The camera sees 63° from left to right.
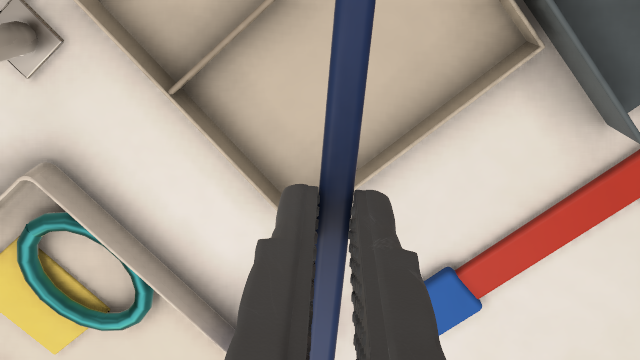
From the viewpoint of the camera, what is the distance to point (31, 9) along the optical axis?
0.374 metres

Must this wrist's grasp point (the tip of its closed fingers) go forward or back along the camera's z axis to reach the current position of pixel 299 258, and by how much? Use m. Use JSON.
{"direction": "back", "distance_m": 0.045}

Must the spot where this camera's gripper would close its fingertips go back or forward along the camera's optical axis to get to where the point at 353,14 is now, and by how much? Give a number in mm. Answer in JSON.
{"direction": "back", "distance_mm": 26}

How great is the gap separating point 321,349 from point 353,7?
0.376 feet

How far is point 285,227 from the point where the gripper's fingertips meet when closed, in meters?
0.035

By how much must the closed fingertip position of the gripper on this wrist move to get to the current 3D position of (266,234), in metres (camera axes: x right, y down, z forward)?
(-0.050, 0.036, 0.274)

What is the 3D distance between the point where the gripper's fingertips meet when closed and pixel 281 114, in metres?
0.240

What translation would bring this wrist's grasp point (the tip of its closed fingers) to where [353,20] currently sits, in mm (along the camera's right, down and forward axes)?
(5, -53, -26)

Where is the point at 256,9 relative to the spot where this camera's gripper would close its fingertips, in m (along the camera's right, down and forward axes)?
(-0.046, -0.122, 0.176)

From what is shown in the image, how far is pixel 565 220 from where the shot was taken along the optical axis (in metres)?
0.417

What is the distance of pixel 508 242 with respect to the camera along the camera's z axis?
1.402 feet

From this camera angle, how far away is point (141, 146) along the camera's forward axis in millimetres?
415

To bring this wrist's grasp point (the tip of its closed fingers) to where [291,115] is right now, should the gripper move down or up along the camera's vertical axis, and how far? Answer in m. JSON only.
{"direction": "up", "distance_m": 0.059}

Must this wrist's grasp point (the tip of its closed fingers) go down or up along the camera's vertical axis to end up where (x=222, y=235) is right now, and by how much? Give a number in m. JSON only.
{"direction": "down", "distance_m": 0.037}

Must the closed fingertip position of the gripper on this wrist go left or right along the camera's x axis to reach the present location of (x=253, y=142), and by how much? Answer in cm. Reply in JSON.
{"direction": "left", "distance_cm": 5.6}

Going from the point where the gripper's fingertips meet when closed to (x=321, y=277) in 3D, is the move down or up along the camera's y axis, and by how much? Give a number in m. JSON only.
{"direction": "down", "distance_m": 0.022}

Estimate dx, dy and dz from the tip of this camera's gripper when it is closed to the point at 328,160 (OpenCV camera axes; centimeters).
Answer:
(-0.2, -1.6, -1.0)

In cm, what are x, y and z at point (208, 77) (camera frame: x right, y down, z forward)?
(-8.3, -7.6, 38.9)
